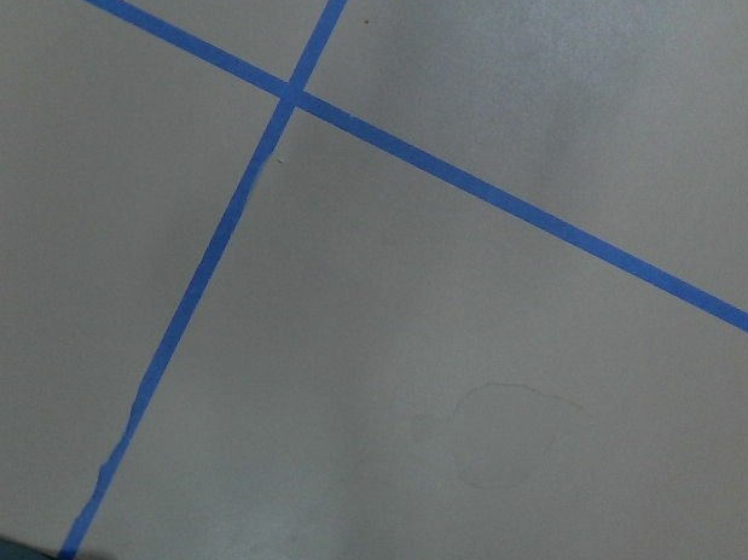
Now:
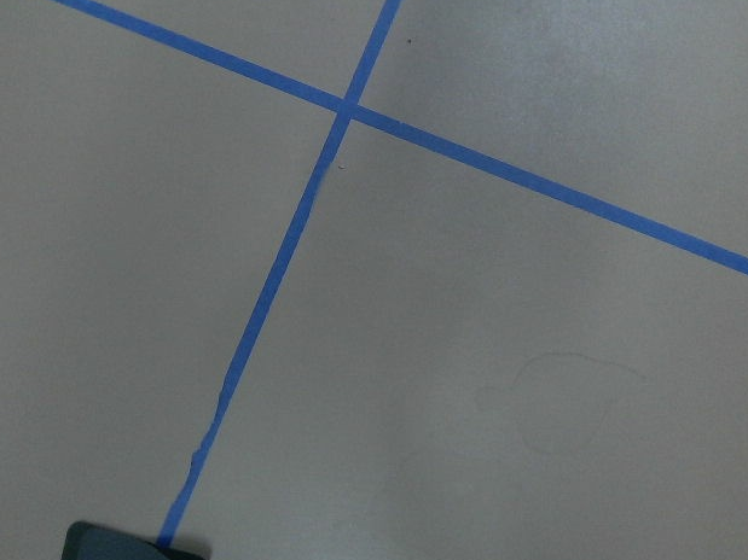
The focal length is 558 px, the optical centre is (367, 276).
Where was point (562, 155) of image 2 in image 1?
[526, 167]
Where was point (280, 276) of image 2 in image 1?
[206, 279]
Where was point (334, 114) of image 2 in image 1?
[276, 99]
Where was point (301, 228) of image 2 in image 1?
[232, 227]
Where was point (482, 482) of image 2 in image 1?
[412, 512]
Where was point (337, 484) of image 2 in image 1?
[257, 506]
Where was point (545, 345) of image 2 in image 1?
[490, 374]
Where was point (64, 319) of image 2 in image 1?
out of view
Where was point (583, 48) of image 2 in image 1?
[560, 48]
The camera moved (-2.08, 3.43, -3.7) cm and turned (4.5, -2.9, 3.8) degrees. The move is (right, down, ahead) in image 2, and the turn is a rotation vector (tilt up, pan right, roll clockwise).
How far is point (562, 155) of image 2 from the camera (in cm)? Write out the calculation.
Match in image 1: (526, 167)
Lens distortion: small
With the camera's turn undone = (526, 167) rotated by (-4.5, 2.9, -3.8) degrees = (549, 199)
Shift in y = 199 - 155 = 44 px
Pixels from centre = 199 - 276 = -77 px
Depth = (focal length * move down - pixels from centre * move ahead) / shift = (558 * 3.43 - (-77) * (-3.7)) / 44 = (1913.94 - 284.9) / 44 = 1629.04 / 44 = 37.0 cm
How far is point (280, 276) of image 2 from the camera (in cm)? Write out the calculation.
Match in image 1: (206, 279)
Lens distortion: small
With the camera's turn undone = (206, 279) rotated by (-4.5, 2.9, -3.8) degrees = (238, 332)
Shift in y = 332 - 276 = 56 px
Pixels from centre = 332 - 276 = 56 px
Depth = (focal length * move down - pixels from centre * move ahead) / shift = (558 * 3.43 - 56 * (-3.7)) / 56 = (1913.94 - (-207.2)) / 56 = 2121.14 / 56 = 37.9 cm
